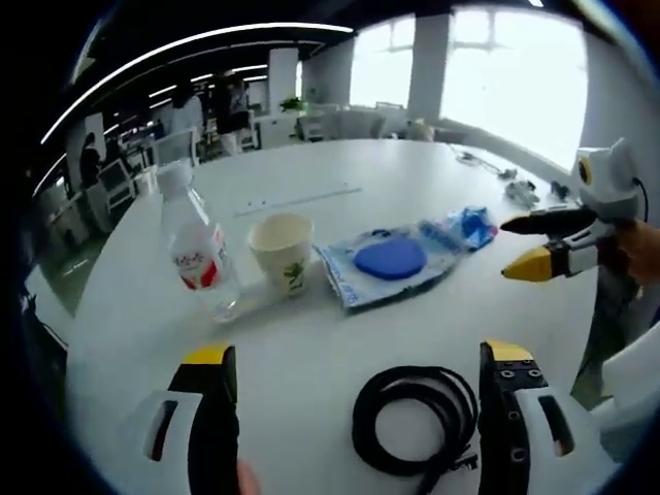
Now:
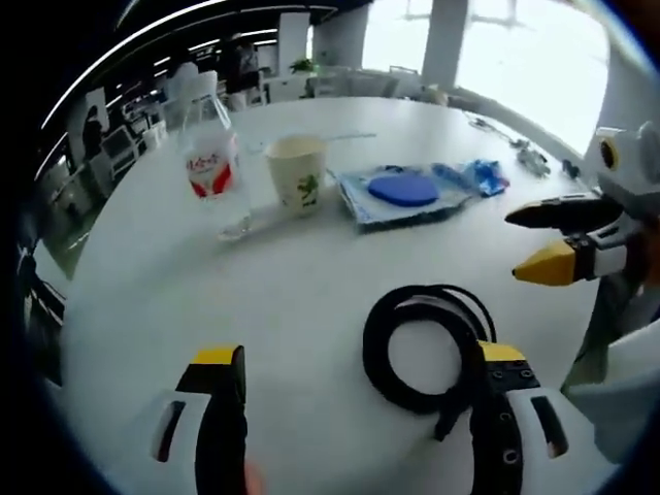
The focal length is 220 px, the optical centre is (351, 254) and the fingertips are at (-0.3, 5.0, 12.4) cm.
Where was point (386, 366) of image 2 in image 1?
[373, 442]
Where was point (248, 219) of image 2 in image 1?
[238, 300]
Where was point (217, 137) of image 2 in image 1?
[198, 235]
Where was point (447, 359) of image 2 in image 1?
[431, 432]
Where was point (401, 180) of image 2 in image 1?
[388, 248]
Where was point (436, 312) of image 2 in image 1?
[421, 391]
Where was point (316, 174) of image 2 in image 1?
[300, 260]
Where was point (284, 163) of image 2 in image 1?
[267, 253]
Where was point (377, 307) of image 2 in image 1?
[366, 389]
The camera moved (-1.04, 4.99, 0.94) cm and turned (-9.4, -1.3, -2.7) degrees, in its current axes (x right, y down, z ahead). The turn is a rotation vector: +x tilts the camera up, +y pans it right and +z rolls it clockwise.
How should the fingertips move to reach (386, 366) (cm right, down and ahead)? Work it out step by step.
In image 1: (373, 442)
Lens distortion: too large to triangulate
Depth ≈ 14.1 cm
Right of the camera ≈ 2.5 cm
Down from the camera ≈ 8.0 cm
Offset = (right, down, depth) - fingertips = (2.5, 8.0, 14.1) - (-0.3, 5.0, 12.4) = (2.8, 3.0, 1.7) cm
Between the fingers? no
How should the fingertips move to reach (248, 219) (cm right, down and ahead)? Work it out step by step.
In image 1: (238, 300)
Lens distortion: too large to triangulate
Depth ≈ 22.1 cm
Right of the camera ≈ -11.4 cm
Down from the camera ≈ -3.9 cm
Offset = (right, down, depth) - fingertips = (-11.4, -3.9, 22.1) - (-0.3, 5.0, 12.4) = (-11.1, -8.9, 9.7) cm
Between the fingers? no
